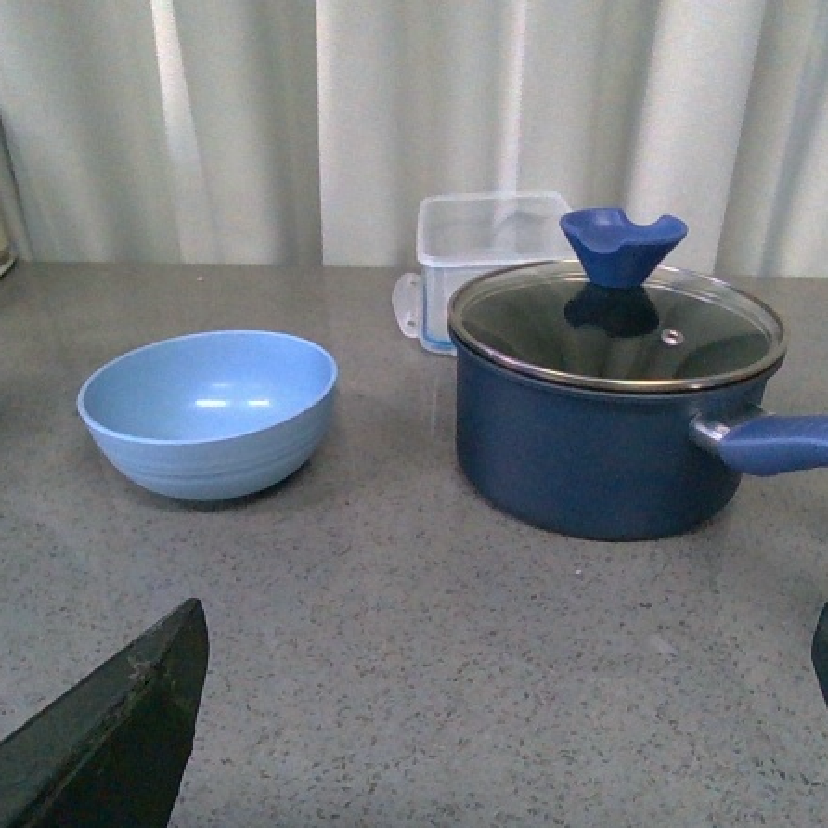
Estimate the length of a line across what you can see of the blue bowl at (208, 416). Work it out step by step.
True size ≈ 12.5 cm
Opposite edges: (82, 415), (331, 415)
Size in the image = 331 - 82 = 249 px
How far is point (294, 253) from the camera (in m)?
0.773
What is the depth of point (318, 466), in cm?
42.7
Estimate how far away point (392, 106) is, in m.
0.671
